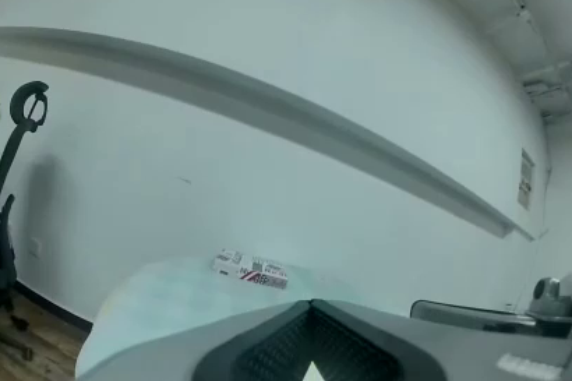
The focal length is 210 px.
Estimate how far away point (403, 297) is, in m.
1.254
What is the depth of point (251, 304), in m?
0.515
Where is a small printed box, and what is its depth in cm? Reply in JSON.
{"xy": [256, 270], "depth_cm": 68.4}
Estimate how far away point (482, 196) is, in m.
1.249
